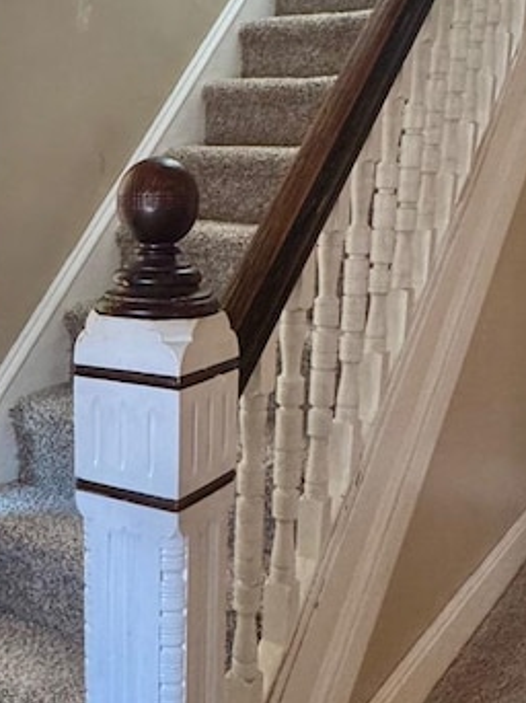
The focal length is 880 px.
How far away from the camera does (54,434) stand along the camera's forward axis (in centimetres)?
202

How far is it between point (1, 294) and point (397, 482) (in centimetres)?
99

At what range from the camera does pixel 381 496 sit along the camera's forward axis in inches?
67.0

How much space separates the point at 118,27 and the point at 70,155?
0.39 meters

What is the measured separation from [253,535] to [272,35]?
190cm

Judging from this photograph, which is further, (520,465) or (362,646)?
(520,465)

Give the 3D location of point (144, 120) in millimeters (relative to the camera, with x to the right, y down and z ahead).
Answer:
(-338, -649, 2462)

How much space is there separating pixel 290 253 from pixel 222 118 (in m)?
1.54

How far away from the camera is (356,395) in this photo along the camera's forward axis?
157cm

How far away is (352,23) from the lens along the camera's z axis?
2.68 meters

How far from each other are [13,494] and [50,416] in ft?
0.68

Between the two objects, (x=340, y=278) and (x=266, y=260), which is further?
(x=340, y=278)

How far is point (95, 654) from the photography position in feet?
3.41

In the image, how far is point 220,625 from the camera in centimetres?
108

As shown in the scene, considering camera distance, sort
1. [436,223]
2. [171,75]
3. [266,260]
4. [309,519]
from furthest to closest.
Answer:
1. [171,75]
2. [436,223]
3. [309,519]
4. [266,260]

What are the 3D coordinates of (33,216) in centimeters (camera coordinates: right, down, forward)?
(-56, -33, 210)

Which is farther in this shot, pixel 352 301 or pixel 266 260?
pixel 352 301

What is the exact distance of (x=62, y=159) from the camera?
2.17 metres

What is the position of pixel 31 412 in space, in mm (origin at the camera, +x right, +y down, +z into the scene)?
(-558, 146, 2054)

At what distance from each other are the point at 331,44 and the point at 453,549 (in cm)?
149

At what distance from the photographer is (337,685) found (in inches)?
64.6

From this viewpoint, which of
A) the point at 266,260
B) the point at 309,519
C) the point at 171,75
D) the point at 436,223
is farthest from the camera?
the point at 171,75

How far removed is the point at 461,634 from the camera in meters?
2.44
